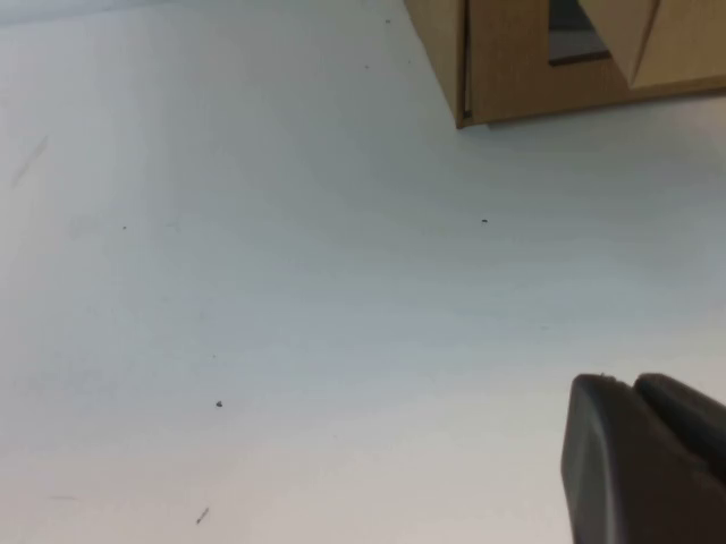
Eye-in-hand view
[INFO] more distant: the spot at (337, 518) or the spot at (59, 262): The spot at (59, 262).
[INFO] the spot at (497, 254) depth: 0.368 meters.
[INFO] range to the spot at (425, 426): 0.307 meters.
